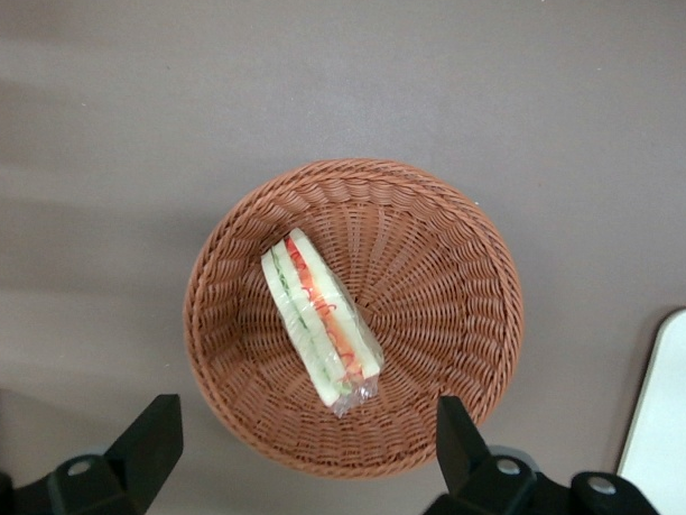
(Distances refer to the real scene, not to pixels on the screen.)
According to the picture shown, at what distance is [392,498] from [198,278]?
0.321m

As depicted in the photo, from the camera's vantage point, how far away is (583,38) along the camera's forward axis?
0.385 metres

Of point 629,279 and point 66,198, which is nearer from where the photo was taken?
point 66,198

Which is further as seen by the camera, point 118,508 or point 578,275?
point 578,275

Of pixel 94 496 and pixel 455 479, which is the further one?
pixel 455 479

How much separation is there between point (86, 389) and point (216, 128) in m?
0.294

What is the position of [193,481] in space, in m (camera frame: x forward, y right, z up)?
(0.462, -0.161, -0.241)

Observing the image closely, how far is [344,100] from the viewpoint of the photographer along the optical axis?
15.35 inches

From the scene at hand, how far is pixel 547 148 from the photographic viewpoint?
1.320 feet

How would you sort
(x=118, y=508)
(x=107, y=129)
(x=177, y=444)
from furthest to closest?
(x=107, y=129)
(x=177, y=444)
(x=118, y=508)

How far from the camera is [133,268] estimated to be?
415 millimetres

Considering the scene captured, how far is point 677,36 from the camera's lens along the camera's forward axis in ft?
1.269

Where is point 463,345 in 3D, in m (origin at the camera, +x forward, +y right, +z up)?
(0.422, 0.117, -0.085)

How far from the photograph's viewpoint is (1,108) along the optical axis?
1.264 feet

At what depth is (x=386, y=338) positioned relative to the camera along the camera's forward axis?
418 mm

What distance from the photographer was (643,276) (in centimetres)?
42.9

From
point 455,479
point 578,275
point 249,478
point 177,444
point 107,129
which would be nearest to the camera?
point 455,479

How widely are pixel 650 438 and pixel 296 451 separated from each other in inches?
14.93

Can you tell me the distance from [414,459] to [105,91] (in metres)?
0.435

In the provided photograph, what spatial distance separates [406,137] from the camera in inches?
15.64

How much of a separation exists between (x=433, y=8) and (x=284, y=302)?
0.283 m

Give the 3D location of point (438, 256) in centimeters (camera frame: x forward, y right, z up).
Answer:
(40.6, 9.0, 0.1)

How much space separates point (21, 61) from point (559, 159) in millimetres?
488
